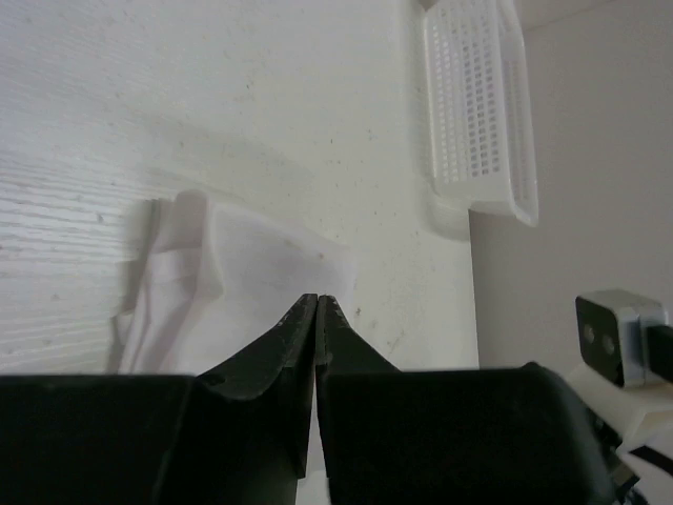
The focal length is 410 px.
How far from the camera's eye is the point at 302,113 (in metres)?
0.34

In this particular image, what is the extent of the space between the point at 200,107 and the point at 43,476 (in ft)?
0.84

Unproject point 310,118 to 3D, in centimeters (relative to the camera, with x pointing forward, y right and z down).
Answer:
(34.7, -1.5, -11.9)

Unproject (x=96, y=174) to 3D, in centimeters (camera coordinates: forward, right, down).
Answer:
(20.0, -11.4, -4.1)

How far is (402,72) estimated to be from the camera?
0.51 m

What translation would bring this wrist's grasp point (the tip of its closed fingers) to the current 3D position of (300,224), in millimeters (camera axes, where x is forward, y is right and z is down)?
(177, -18, -43)

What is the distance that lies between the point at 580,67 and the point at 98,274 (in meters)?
0.76

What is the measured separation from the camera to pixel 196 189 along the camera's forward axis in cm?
24.5

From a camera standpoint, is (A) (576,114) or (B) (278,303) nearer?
(B) (278,303)

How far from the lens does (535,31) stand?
0.69 meters

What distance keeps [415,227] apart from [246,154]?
28.5 centimetres

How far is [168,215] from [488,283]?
0.63m

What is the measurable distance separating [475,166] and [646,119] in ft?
1.03

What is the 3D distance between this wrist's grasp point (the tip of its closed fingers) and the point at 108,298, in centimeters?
11.5

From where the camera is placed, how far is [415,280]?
19.76 inches

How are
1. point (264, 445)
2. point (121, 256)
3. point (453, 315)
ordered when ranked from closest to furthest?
point (264, 445), point (121, 256), point (453, 315)

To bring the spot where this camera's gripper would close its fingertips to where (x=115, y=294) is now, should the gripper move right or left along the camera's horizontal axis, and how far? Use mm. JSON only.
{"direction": "left", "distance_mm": 102}

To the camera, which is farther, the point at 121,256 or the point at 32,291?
the point at 121,256

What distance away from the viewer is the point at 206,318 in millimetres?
239

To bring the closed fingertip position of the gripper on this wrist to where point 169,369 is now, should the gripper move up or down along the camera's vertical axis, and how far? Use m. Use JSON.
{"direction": "down", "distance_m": 0.044}

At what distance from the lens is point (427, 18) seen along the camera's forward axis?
1.898 ft

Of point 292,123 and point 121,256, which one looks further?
point 292,123

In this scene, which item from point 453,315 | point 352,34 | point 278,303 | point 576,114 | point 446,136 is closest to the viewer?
point 278,303

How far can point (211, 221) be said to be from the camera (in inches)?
8.63

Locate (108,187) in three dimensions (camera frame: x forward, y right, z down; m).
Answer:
(0.204, -0.110, -0.035)

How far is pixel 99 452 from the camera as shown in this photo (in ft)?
0.10

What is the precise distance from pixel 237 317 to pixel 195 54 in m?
0.17
